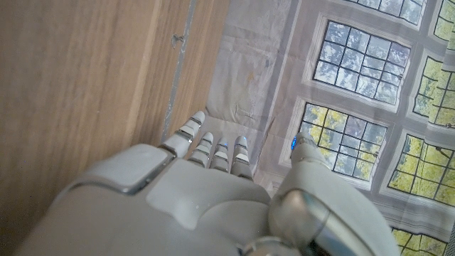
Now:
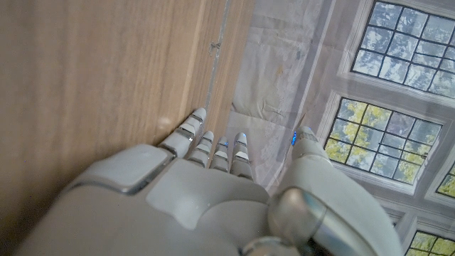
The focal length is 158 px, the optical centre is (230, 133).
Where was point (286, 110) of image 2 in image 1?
[257, 114]
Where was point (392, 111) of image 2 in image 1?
[348, 115]
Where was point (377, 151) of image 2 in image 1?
[338, 151]
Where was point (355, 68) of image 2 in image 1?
[316, 77]
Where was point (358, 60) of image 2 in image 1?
[318, 70]
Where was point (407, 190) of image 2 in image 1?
[365, 186]
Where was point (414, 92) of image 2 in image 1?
[363, 99]
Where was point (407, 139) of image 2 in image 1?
[361, 139]
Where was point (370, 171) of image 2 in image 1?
[333, 169]
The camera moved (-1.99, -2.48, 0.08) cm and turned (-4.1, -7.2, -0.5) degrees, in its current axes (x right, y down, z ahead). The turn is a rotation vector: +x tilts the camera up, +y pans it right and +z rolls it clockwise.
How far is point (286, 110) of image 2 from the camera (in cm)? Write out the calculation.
In image 1: (257, 114)
Lens distortion: small
Without the rotation = (257, 114) rotated by (4.1, 7.2, 0.5) degrees = (279, 102)
Parallax in y = 102 - 110 = -8 px, too small to triangulate
Depth ~ 46.0 cm
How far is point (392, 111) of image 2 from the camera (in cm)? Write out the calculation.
In image 1: (348, 115)
Lens distortion: small
Without the rotation = (348, 115) rotated by (4.1, 7.2, 0.5) degrees = (384, 102)
Parallax in y = 102 - 111 = -9 px, too small to triangulate
Depth ~ 42.4 cm
